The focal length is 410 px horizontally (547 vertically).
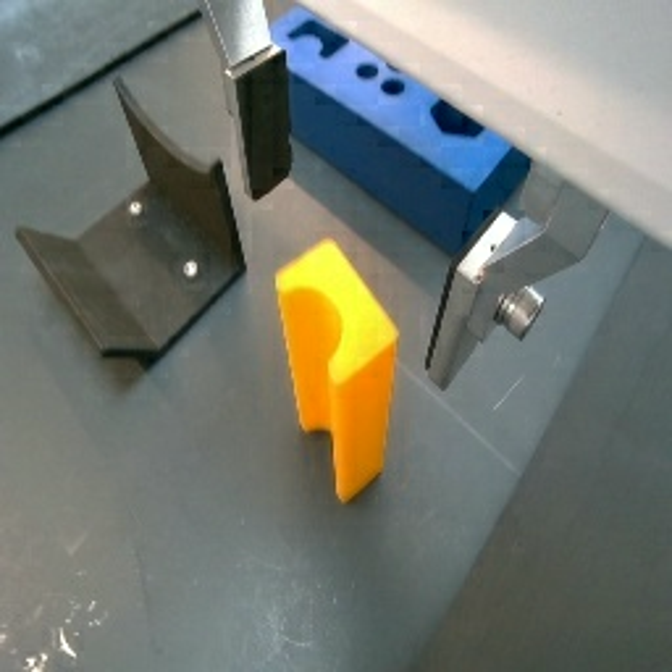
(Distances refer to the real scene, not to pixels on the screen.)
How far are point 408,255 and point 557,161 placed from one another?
233 mm

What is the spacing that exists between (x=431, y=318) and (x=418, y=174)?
0.08 m

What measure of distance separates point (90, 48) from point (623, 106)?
511 millimetres

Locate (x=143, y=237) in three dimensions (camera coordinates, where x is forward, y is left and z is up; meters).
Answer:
(0.316, 0.144, 0.057)

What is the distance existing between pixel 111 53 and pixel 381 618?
483 mm

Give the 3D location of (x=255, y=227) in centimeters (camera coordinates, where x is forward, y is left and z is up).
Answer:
(32.5, 5.7, 6.5)

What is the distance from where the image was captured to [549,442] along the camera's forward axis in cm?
22.2

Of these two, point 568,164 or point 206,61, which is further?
point 206,61

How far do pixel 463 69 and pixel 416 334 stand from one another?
0.660ft

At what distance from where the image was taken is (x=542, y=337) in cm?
26.7

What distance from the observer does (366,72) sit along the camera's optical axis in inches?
13.13

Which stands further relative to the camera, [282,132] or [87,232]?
[87,232]

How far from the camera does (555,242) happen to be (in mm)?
90

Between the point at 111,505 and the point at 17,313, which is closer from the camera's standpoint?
the point at 111,505

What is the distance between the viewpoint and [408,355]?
10.49 inches

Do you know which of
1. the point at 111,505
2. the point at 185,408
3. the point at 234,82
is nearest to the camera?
the point at 234,82

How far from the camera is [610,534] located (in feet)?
0.55

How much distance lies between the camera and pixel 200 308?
0.28 metres

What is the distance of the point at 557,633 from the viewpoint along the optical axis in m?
0.15

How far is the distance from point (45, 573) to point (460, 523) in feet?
0.73

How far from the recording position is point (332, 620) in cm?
20.1

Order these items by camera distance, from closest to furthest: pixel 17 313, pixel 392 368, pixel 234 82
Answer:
pixel 234 82, pixel 392 368, pixel 17 313

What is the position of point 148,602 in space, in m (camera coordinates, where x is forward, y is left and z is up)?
(0.209, 0.093, -0.103)
